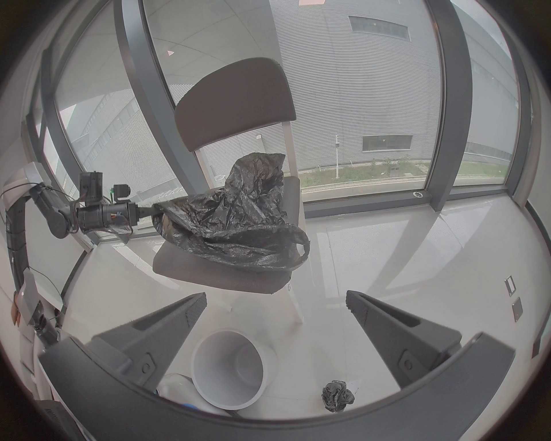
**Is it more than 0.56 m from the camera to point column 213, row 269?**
no

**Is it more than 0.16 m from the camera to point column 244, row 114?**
yes

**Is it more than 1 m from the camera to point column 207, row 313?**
no

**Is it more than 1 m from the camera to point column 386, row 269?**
no

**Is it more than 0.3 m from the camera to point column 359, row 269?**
yes

